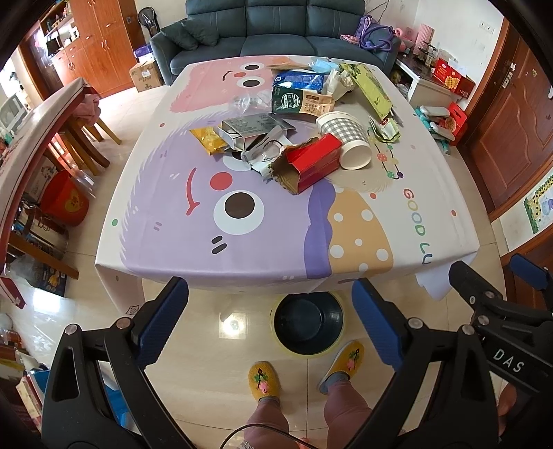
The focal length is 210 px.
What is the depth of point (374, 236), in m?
0.272
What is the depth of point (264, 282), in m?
0.266
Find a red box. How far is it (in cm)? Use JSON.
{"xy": [304, 165], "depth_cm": 27.5}
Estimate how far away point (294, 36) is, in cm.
147.7
